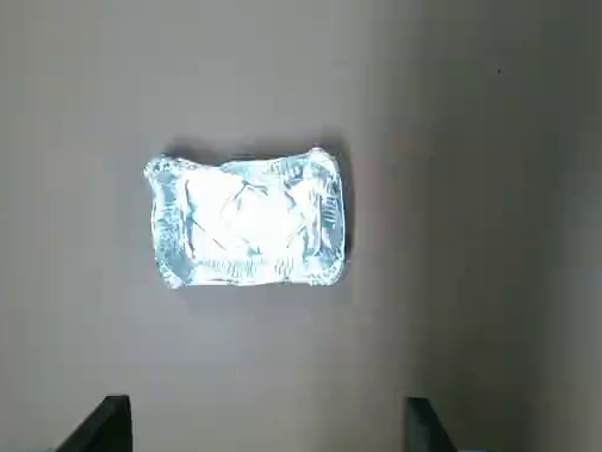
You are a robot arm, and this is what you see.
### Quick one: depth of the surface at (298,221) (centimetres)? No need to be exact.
57

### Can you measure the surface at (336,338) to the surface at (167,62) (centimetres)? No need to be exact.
40

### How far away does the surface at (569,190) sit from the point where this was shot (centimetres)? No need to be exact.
57

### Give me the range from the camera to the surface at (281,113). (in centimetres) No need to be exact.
56

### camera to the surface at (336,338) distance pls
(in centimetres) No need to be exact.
61

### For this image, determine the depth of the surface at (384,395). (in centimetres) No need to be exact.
62

